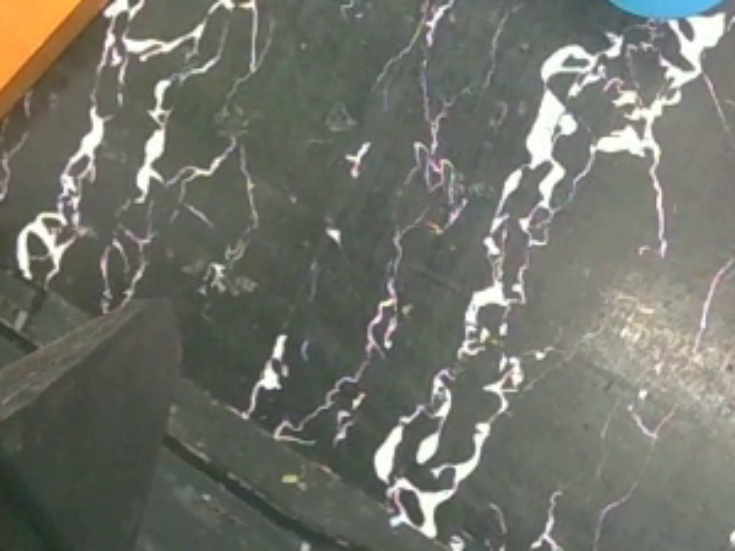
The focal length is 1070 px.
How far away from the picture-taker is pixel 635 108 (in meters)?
0.41

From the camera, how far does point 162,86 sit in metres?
0.49

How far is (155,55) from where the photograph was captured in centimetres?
48.9

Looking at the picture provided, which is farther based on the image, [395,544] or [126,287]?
[126,287]

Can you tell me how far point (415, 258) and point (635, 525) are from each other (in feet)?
0.46

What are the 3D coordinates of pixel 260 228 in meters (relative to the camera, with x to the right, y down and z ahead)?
(-0.046, -0.021, 0.479)

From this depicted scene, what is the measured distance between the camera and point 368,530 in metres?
0.48

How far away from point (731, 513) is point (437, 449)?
0.12m

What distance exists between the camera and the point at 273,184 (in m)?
0.47

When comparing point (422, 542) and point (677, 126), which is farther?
point (422, 542)

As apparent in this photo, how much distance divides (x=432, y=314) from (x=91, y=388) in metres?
0.34

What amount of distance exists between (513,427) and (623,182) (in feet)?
0.37

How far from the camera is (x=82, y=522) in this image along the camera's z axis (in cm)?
12.0

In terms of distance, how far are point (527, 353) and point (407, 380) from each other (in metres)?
0.06

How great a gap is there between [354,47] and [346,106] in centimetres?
2.5

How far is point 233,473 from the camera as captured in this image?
1.663ft

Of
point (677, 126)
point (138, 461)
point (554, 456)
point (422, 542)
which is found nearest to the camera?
point (138, 461)

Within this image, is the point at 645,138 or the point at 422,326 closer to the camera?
the point at 645,138

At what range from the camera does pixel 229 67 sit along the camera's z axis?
47.4 centimetres

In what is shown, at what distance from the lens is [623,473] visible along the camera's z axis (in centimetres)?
42.9

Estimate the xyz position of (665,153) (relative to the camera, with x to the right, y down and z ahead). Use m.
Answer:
(0.116, -0.048, 0.403)

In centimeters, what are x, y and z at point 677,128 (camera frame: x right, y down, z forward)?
(12.1, -5.7, 40.0)

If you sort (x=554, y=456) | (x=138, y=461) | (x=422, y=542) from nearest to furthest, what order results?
1. (x=138, y=461)
2. (x=554, y=456)
3. (x=422, y=542)
